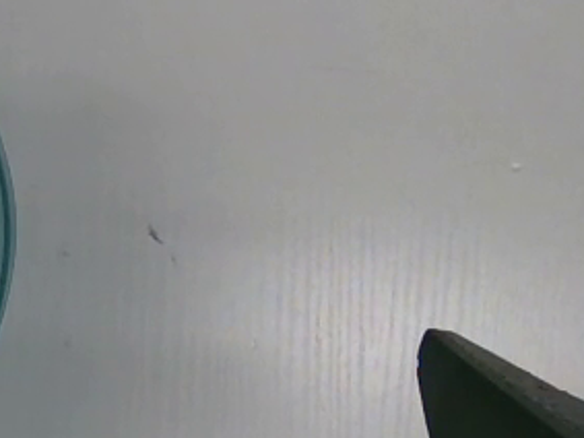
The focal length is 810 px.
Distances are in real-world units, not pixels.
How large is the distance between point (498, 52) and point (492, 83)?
12 mm

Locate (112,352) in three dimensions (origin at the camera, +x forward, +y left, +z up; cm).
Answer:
(28.6, 6.5, -4.8)

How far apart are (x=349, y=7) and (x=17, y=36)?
122mm

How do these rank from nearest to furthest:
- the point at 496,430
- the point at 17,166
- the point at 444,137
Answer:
the point at 496,430 → the point at 17,166 → the point at 444,137

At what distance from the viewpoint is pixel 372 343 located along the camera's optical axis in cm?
30.0

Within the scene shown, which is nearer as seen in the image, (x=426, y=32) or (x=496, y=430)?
(x=496, y=430)

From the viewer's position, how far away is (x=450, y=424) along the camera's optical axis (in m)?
0.14

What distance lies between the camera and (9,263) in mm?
206

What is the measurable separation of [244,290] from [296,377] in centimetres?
3.7

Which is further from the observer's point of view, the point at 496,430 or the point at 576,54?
the point at 576,54

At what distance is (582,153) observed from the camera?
1.035 feet

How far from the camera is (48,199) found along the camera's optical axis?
28.6cm

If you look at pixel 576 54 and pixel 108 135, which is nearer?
pixel 108 135

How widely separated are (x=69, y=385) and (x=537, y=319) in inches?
6.82

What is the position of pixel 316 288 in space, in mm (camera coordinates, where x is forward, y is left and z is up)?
(298, -8, -25)

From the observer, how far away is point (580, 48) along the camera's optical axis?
0.32 metres

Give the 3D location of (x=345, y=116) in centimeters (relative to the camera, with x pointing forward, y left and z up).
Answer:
(30.3, -1.9, 3.7)

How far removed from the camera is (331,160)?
0.30m

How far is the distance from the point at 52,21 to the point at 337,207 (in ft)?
0.41

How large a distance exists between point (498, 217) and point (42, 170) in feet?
0.55

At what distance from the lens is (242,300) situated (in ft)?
0.96

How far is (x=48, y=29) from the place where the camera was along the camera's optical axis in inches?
11.38

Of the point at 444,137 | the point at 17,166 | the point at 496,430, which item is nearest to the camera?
the point at 496,430
